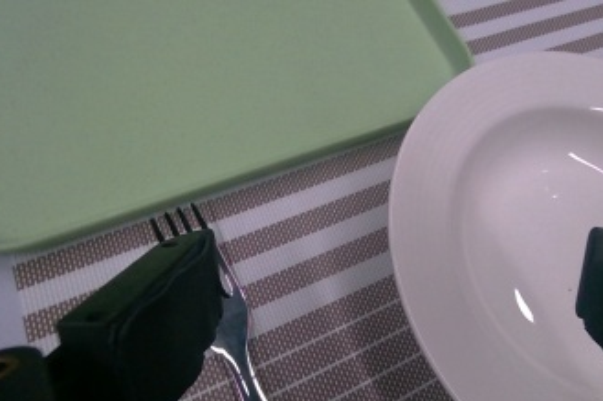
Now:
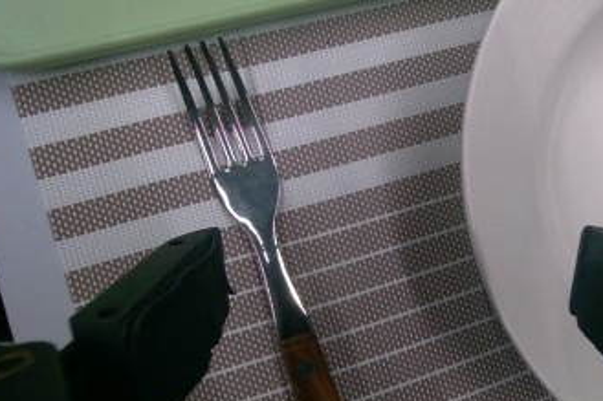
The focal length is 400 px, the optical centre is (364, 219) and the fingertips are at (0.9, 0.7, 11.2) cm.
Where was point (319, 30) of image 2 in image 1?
[270, 186]
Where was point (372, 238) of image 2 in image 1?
[336, 348]
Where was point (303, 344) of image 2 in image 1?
out of view
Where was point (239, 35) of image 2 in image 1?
[206, 199]
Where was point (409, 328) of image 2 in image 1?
out of view
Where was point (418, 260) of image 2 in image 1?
[379, 361]
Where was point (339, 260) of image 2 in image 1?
[309, 373]
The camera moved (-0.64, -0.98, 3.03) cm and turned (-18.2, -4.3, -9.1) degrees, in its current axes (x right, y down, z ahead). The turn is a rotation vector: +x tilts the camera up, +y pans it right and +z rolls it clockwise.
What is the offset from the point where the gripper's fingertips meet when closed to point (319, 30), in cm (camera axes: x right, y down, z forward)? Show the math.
Same point in image 1: (270, 186)
Lens distortion: small
Without the rotation = (270, 186) rotated by (18.2, 4.3, 9.1) degrees = (312, 38)
Parallax in y = 38 - 30 = 8 px, too small to triangulate
Depth: about 15.6 cm
Right of the camera = (x - centre x) * depth / focal length = (319 - 364) * 15.6 / 400 = -1.8 cm
Down from the camera = (y - centre y) * depth / focal length = (30 - 219) * 15.6 / 400 = -7.4 cm
From the fingertips = (right, down, depth) - fingertips = (-1.8, -7.4, 15.6) - (0.9, 0.7, 11.2) = (-2.7, -8.1, 4.4) cm
Between the fingers? no
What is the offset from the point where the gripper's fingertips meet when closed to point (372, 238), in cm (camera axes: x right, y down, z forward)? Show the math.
Same point in image 1: (336, 348)
Lens distortion: small
Without the rotation = (336, 348) rotated by (18.2, 4.3, 9.1) degrees = (358, 214)
Parallax in y = 214 - 238 = -24 px
Pixels from centre = 214 - 219 = -5 px
Depth = (focal length * move down - pixels from centre * move ahead) / parallax = (400 * (-0.98) - (-5) * 3.03) / (-24) = (-392 - (-15.15)) / (-24) = -376.85 / (-24) = 15.7 cm
Right of the camera = (x - centre x) * depth / focal length = (372 - 364) * 15.7 / 400 = 0.3 cm
Down from the camera = (y - centre y) * depth / focal length = (238 - 219) * 15.7 / 400 = 0.7 cm
From the fingertips = (right, down, depth) - fingertips = (0.3, 0.7, 15.7) - (0.9, 0.7, 11.2) = (-0.6, 0.0, 4.5) cm
Between the fingers? no
